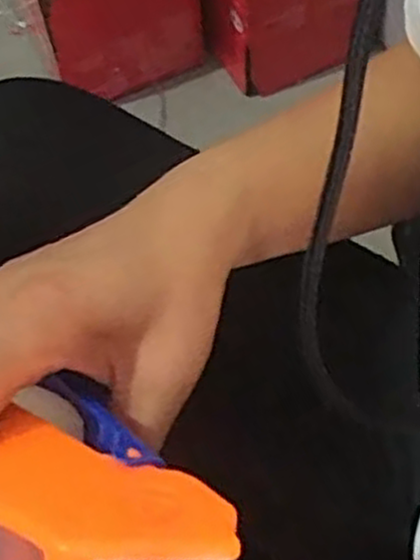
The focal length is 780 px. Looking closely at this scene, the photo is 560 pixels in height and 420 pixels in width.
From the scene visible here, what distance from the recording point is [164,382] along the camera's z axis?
0.265m

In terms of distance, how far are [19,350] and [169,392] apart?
56 millimetres

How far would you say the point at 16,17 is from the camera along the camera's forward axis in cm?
105.9

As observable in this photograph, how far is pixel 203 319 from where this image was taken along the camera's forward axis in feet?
0.885

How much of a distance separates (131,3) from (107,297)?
693 millimetres

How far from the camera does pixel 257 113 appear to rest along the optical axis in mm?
985

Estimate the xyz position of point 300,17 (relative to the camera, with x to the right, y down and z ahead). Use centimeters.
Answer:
(10.6, -30.7, 87.4)

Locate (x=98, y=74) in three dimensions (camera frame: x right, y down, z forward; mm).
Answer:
(-136, -249, 913)

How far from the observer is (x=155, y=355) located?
0.858 ft

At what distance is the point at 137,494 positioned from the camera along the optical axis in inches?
8.18

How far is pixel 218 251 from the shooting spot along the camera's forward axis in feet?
0.903

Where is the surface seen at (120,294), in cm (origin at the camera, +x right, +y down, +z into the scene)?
(-2.8, 0.4, 25.1)

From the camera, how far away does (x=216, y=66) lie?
3.282 ft

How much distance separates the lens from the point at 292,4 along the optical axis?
852mm

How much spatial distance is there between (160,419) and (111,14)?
690mm
